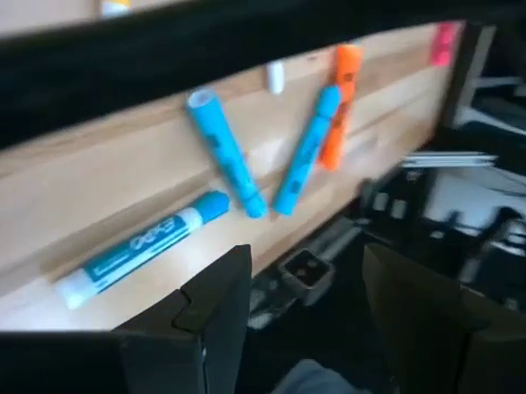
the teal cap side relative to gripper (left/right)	left
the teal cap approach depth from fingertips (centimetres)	13.5
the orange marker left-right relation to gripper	right
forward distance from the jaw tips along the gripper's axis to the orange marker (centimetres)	24.9
